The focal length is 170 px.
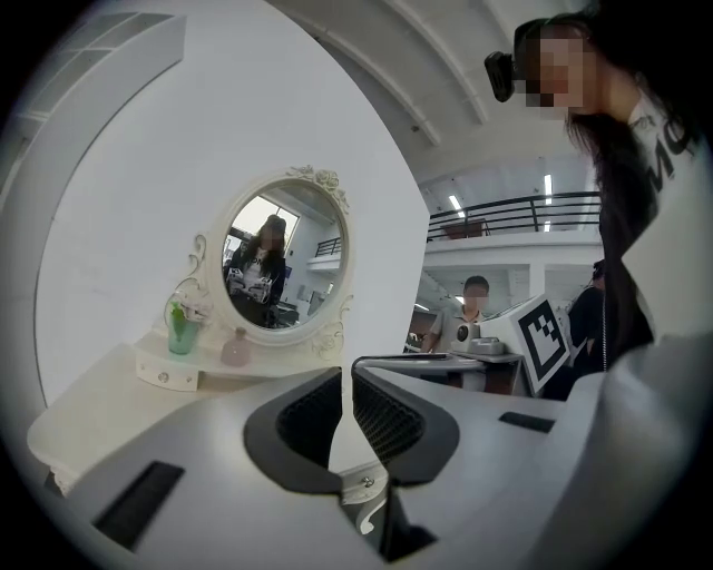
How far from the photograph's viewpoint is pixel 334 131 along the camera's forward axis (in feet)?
2.07

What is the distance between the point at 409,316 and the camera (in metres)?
1.08

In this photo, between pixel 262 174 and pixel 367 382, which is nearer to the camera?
pixel 367 382

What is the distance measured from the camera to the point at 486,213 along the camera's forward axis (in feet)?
8.51

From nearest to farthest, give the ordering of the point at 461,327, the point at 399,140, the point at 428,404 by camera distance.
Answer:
1. the point at 428,404
2. the point at 461,327
3. the point at 399,140

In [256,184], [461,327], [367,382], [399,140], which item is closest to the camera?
[367,382]

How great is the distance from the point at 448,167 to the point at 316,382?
5.16 meters

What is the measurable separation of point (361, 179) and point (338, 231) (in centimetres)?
29.8

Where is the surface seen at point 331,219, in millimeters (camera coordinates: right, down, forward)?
(-99, -277, 698)

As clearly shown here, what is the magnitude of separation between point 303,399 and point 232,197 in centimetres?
58.9

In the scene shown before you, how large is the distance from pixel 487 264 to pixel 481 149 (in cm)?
322.0

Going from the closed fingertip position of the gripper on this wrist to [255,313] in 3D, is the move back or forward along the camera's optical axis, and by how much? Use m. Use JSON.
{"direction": "forward", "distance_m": 0.408}

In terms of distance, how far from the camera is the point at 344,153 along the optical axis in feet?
2.21

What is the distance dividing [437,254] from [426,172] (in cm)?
264.0

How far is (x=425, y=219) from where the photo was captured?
3.960 ft

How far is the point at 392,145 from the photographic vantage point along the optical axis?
0.95 meters

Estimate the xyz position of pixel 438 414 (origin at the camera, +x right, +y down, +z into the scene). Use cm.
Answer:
(3.4, 5.2, 5.3)

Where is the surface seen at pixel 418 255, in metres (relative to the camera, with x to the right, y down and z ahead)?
(0.450, -0.197, 1.127)

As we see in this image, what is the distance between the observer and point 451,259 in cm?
273.0

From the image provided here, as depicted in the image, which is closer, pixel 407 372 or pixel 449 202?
pixel 407 372

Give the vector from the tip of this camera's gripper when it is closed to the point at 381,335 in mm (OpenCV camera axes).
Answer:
(141, 233, 779)

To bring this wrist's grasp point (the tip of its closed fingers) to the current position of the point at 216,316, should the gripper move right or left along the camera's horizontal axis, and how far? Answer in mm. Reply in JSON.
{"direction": "left", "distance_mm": 419}

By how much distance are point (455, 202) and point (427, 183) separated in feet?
5.22

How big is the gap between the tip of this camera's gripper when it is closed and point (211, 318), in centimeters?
52.6

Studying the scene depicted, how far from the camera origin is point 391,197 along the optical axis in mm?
911

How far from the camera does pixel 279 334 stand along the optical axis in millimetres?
549

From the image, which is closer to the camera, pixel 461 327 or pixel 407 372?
pixel 407 372
